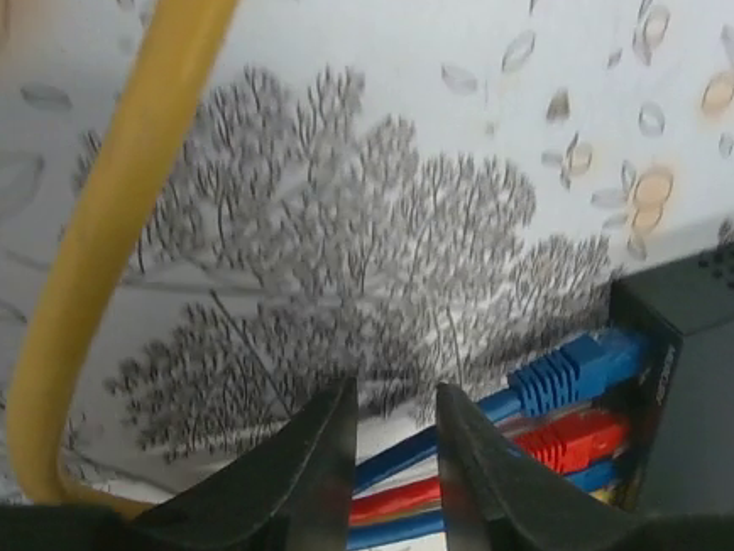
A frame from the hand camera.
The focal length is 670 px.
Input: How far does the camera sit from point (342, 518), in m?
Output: Approx. 0.127 m.
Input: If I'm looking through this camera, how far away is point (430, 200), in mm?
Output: Approx. 131 mm.
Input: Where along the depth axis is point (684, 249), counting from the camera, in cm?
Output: Approx. 16.4 cm.
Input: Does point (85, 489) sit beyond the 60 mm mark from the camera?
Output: Yep.
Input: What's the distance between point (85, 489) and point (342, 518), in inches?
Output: Approx. 2.1 in.
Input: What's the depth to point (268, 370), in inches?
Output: Approx. 5.5 in.
